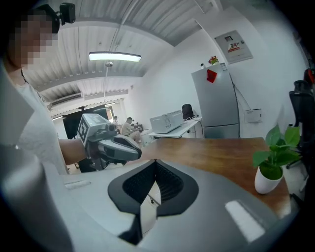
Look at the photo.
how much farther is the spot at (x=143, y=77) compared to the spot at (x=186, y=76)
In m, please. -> 1.28
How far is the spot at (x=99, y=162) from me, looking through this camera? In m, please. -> 0.16
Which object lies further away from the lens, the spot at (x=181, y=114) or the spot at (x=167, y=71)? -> spot at (x=167, y=71)
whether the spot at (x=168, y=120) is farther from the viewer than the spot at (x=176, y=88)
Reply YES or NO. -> NO
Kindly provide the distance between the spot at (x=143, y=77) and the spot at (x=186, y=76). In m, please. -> 1.99
